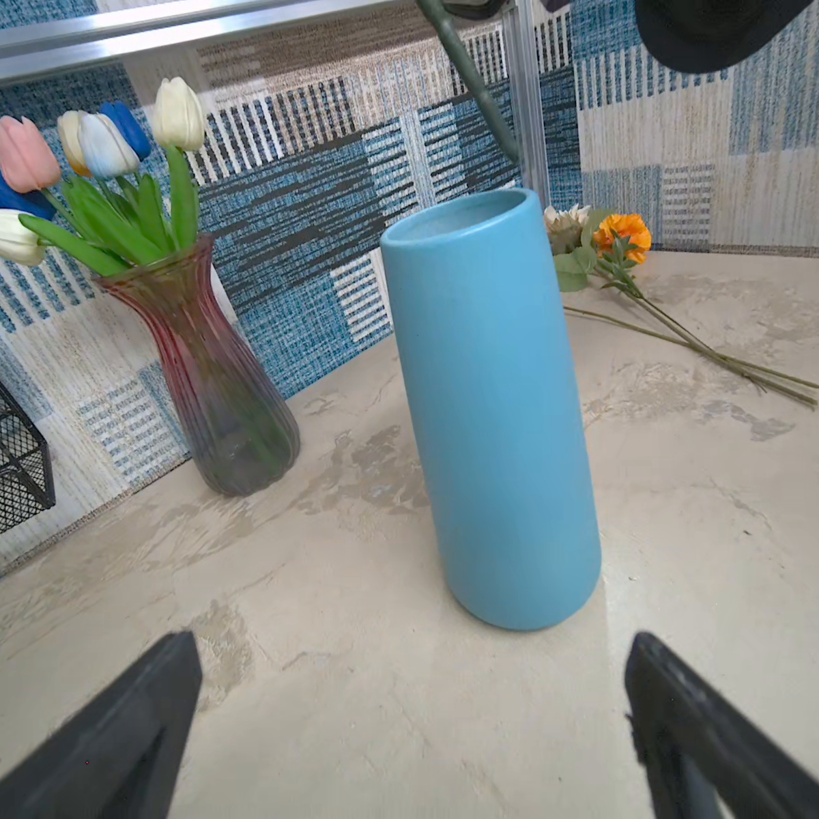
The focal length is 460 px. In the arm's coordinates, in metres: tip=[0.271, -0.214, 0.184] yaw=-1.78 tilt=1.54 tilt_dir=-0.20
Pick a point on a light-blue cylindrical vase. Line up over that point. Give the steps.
Light-blue cylindrical vase: at (466, 254)
Going straight down, the gripper lands: below the image
Offset right in the image ≈ 0.036 m
Offset up in the image ≈ 0.117 m
Image right, in the arm's axes = (cos(yaw), sin(yaw)) = (cos(-1.78), sin(-1.78)) = (-0.208, -0.978)
Image up, in the arm's axes = (-sin(yaw), cos(yaw)) = (0.978, -0.208)
Move = offset right × image right + offset up × image up = 0.036 × (-0.208, -0.978) + 0.117 × (0.978, -0.208) = (0.107, -0.060) m
New position = tip + move = (0.271, -0.214) + (0.107, -0.060) = (0.378, -0.274) m
Distance to move = √(0.107² + (-0.060)²) = 0.123 m
Already lined up (within 0.02 m)? 0.123 ≥ 0.02, so no
